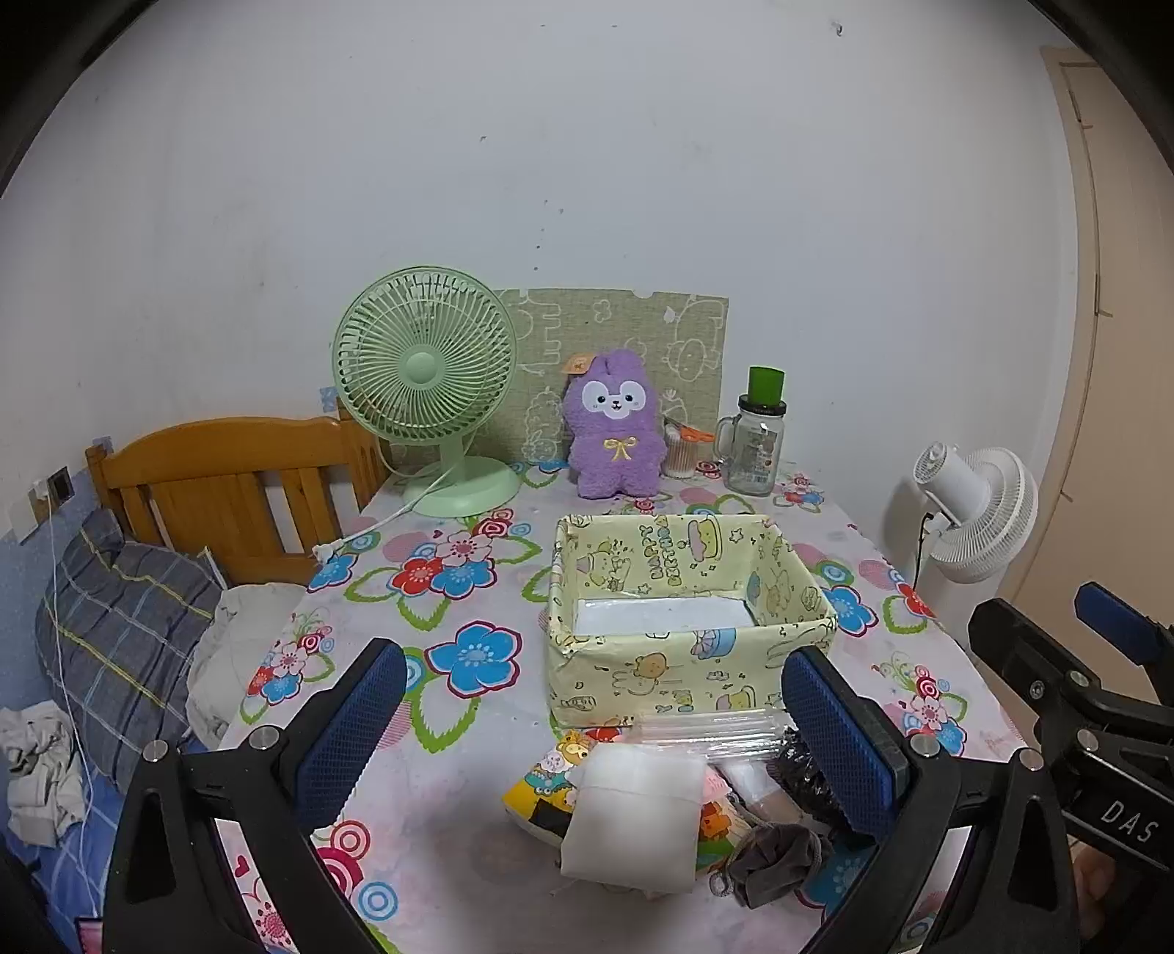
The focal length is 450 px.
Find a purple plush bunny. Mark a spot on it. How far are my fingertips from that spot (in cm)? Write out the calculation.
Where the fingertips would meet: pixel (590, 630), depth ≈ 13.1 cm
Purple plush bunny: pixel (609, 405), depth ≈ 61.7 cm
Forward = object depth - fingertip depth = 61.7 - 13.1 = 48.6 cm
Right of the fingertips ≈ 2.5 cm
Down from the fingertips ≈ -18.4 cm
Straight-line distance = sqrt(forward^2 + right^2 + down^2) = sqrt(48.6^2 + 2.5^2 + (-18.4)^2) = 52.0 cm
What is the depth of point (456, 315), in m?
0.438
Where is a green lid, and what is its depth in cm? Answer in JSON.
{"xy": [764, 389], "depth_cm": 58.3}
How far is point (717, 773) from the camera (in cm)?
26.9
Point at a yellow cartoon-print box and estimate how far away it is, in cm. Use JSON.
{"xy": [605, 680], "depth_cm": 27.4}
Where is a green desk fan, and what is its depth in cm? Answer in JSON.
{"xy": [425, 346], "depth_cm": 43.5}
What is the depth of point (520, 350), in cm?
66.4
